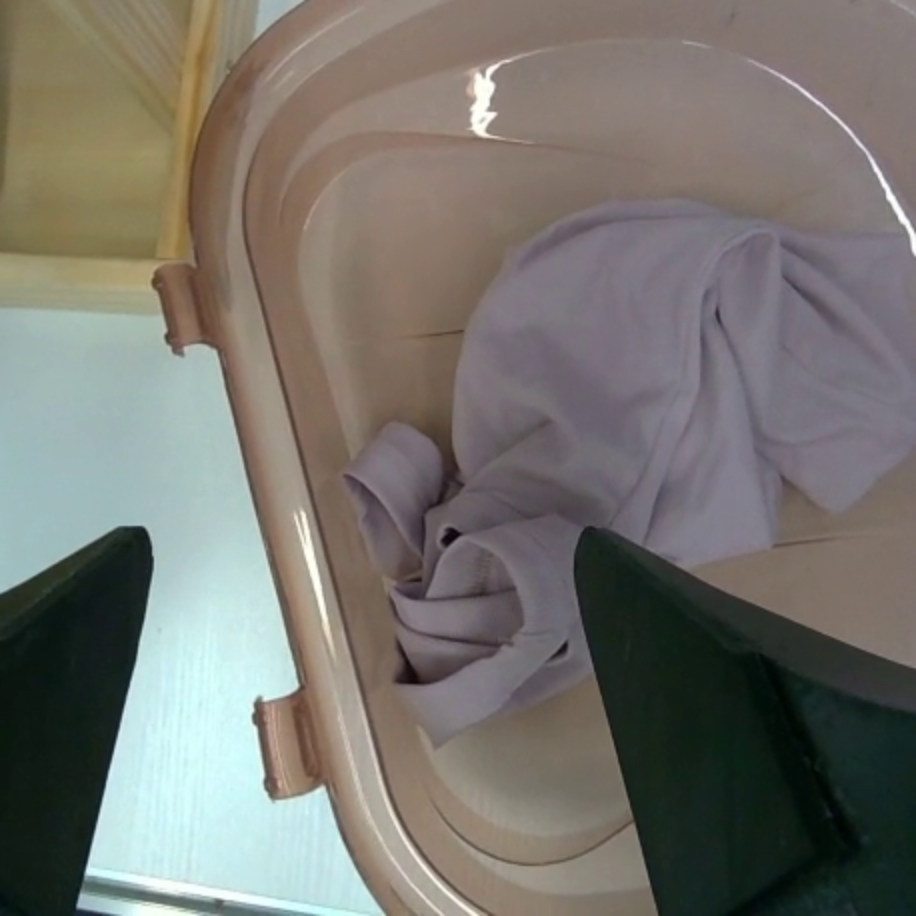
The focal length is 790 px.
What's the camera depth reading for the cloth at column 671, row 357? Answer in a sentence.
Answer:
It's 32.8 centimetres away.
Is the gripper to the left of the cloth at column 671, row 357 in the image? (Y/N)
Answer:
Y
